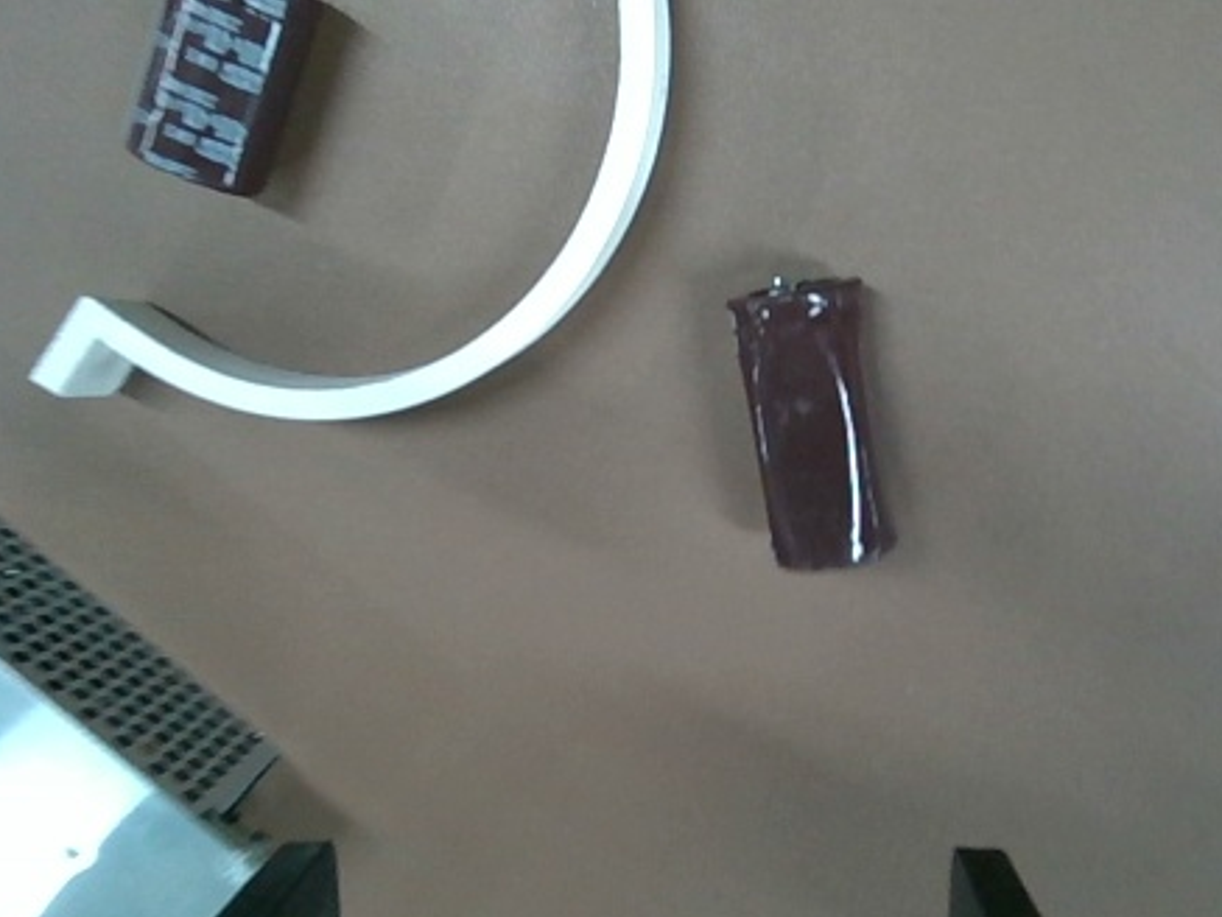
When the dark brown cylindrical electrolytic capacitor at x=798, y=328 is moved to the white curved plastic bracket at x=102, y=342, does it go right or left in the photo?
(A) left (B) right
A
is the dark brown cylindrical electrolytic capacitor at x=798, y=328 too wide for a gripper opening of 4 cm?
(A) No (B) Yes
A
